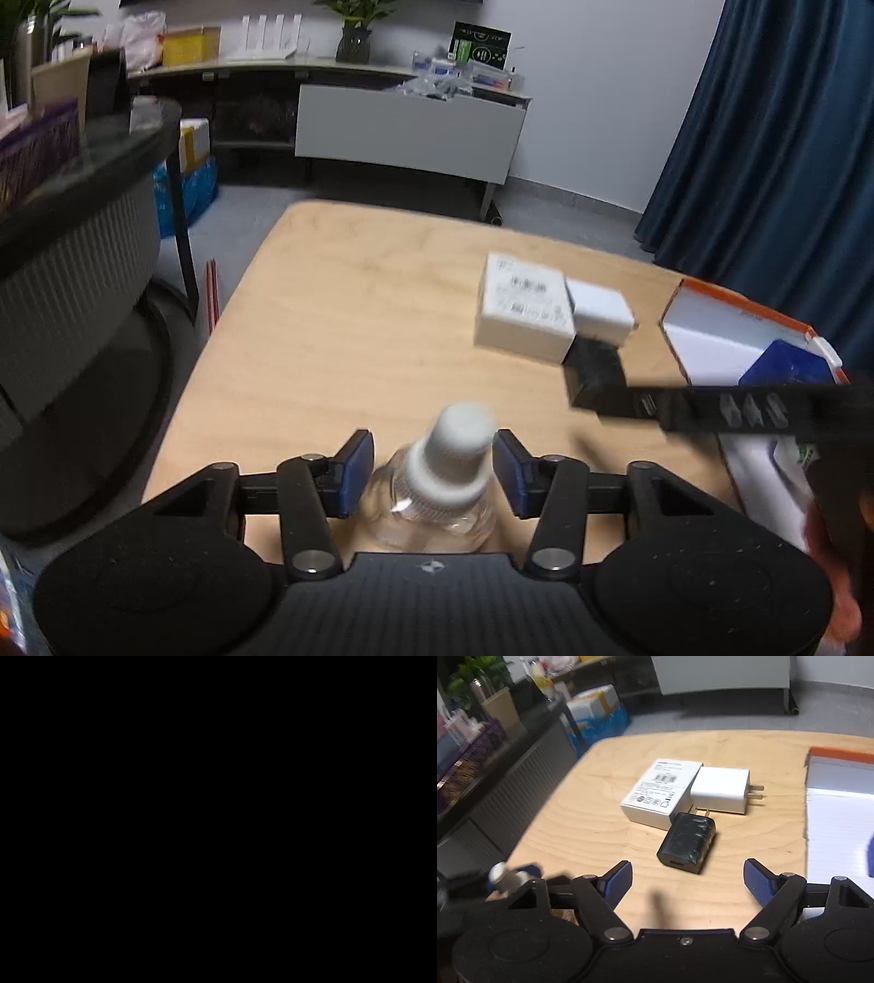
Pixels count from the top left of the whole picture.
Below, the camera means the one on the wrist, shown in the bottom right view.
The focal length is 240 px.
(1) What's the camera's distance to the white box near (659, 791)? Report lengths in cm. Just the number.
Solution: 22.8
(2) Looking at the black charger near (688, 846), how wide is it? Report lengths in cm. Just the number.
Solution: 3.7
(3) Is the white charger near (721, 789) nearer to the camera than the black charger near (688, 846), or the other way round?
Solution: black charger
(4) If you stretched a string from the white charger near (721, 789) straight to the black charger near (688, 846), how long would it be? Report lengths in cm. Just the number.
Solution: 6.1
